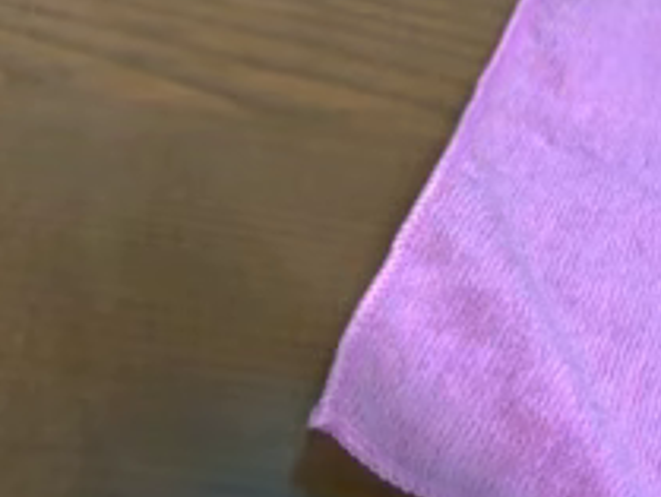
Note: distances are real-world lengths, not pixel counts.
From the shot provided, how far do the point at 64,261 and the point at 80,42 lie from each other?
86 mm

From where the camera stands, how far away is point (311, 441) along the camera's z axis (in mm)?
255

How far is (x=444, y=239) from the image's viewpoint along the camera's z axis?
0.993ft

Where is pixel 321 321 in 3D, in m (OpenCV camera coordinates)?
(-0.003, 0.019, 0.278)

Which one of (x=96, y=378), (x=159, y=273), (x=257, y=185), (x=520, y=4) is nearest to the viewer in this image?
(x=96, y=378)

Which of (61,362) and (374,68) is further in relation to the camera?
(374,68)

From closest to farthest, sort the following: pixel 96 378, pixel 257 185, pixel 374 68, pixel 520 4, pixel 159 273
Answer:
pixel 96 378
pixel 159 273
pixel 257 185
pixel 374 68
pixel 520 4

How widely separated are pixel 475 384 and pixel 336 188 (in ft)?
0.24

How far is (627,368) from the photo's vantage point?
0.946ft

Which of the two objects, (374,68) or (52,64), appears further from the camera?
(374,68)

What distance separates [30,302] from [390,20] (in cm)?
16.9

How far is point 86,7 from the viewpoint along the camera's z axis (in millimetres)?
335

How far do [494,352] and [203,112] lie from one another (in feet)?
0.38

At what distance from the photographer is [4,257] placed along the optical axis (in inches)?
10.60

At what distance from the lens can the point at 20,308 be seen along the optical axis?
261mm

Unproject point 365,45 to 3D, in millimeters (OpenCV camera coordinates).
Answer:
(12, -70, 352)

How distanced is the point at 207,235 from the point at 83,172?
40mm

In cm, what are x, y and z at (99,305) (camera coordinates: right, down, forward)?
(-5.9, 1.4, 26.6)

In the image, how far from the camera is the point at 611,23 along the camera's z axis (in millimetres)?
390

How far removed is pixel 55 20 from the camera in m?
0.33

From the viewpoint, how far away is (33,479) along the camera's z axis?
9.26 inches

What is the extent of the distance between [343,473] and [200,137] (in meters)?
0.11

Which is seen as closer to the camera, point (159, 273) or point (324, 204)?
point (159, 273)
